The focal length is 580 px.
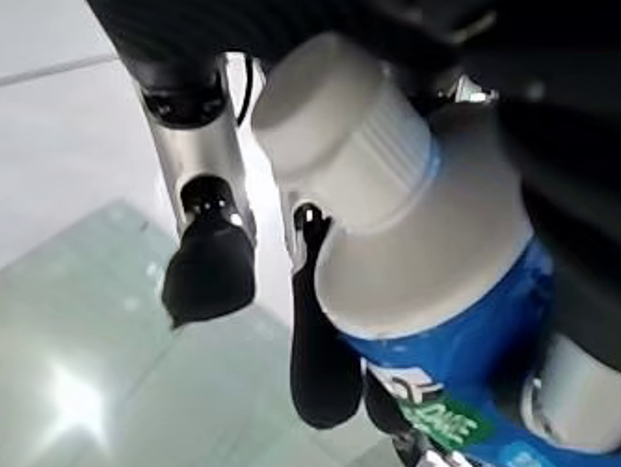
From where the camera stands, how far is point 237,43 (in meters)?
0.094

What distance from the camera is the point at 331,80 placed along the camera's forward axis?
85 millimetres

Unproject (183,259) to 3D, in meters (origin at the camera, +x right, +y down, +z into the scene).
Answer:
(-0.029, 0.007, 0.138)

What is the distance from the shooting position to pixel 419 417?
11.8 centimetres

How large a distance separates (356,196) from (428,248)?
1.4cm

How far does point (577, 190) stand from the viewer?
0.188 feet

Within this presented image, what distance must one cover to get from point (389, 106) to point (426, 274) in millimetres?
27

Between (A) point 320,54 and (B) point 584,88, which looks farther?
(A) point 320,54

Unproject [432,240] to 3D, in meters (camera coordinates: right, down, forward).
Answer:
(0.020, 0.001, 0.093)

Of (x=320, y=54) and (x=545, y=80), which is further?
(x=320, y=54)

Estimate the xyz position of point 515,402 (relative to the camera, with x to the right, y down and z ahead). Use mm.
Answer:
(39, 32, 102)

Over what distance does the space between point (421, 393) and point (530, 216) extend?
0.053 m

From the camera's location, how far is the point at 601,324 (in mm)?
70

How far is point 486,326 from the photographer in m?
0.096

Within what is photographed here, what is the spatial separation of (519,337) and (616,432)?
0.90 inches

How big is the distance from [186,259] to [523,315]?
7.8 cm

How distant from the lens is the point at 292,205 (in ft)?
0.455

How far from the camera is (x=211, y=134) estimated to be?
144mm

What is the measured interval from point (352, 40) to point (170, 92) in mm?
55

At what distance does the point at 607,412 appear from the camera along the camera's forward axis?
8.7cm
